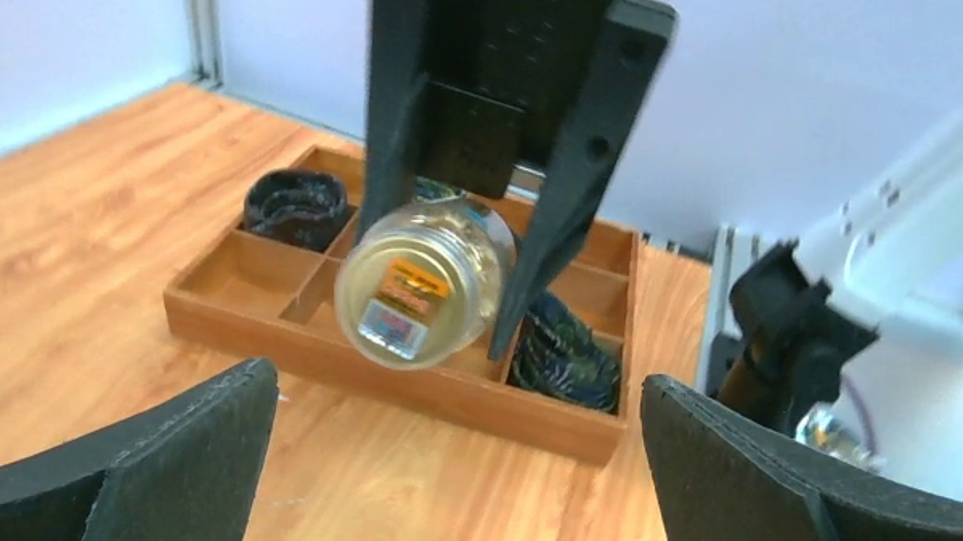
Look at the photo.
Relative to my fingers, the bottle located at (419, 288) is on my left.
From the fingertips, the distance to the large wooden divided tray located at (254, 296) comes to 419 mm.
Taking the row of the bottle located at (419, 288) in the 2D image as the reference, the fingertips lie below it.
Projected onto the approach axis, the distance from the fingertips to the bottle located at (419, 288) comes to 31 mm.
